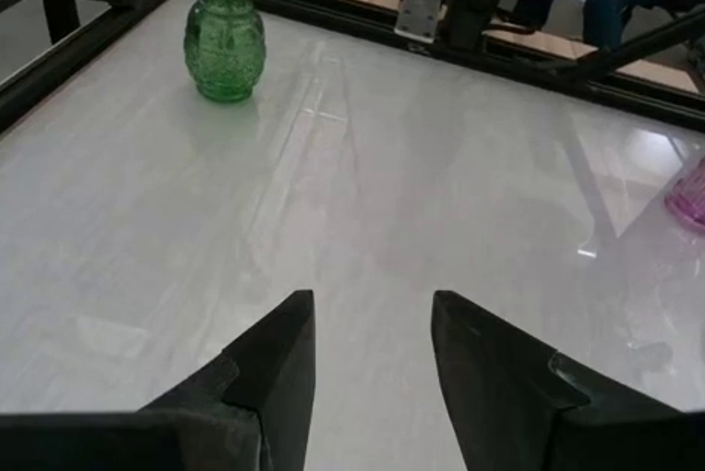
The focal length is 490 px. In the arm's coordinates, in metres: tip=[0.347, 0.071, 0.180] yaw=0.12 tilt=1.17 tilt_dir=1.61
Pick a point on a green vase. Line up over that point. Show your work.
Green vase: at (226, 29)
Where the gripper would land: below the picture
Offset right in the picture ≈ -0.085 m
Offset up in the picture ≈ 0.353 m
Picture right, in the arm's axes = (cos(yaw), sin(yaw)) = (cos(0.12), sin(0.12)) = (0.993, 0.120)
Picture up, in the arm's axes = (-sin(yaw), cos(yaw)) = (-0.120, 0.993)
Move = offset right × picture right + offset up × picture up = -0.085 × (0.993, 0.120) + 0.353 × (-0.120, 0.993) = (-0.127, 0.340) m
Target = tip + move = (0.347, 0.071) + (-0.127, 0.340) = (0.220, 0.411) m
Distance to move = √((-0.127)² + 0.340²) = 0.363 m
Lined up before moving (within 0.02 m)? 0.363 ≥ 0.02, so no
